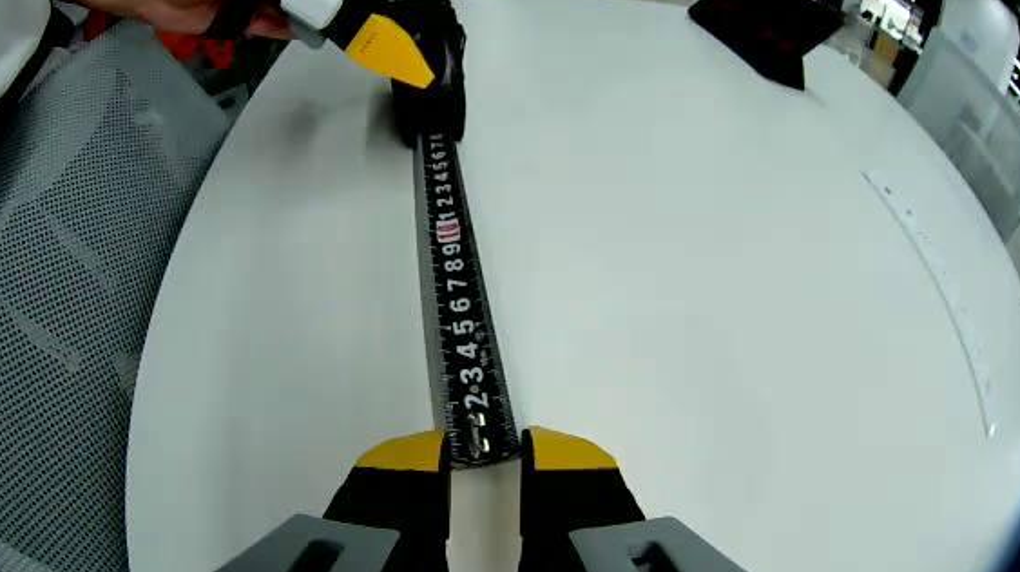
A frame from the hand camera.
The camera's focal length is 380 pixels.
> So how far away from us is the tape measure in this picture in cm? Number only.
15.2
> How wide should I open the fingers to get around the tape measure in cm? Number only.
2.7
